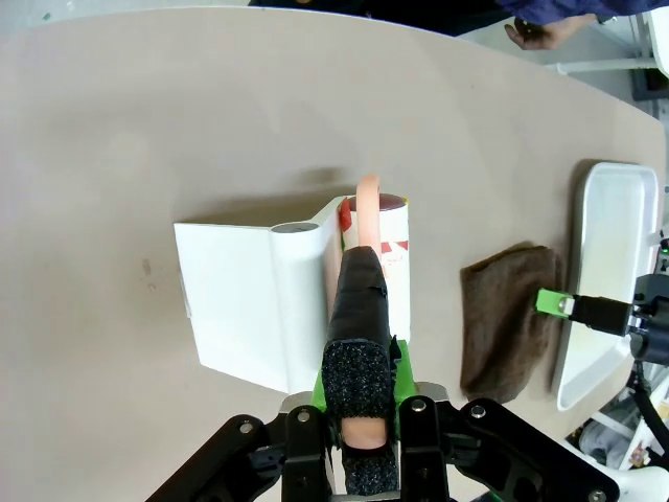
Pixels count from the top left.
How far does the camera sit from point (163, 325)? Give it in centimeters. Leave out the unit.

24.1

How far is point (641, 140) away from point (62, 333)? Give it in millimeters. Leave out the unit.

841

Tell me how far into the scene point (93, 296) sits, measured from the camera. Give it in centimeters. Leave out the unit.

21.4

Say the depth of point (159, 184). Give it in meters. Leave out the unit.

0.219

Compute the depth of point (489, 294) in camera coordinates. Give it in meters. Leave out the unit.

0.359

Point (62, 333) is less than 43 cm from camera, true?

Yes.

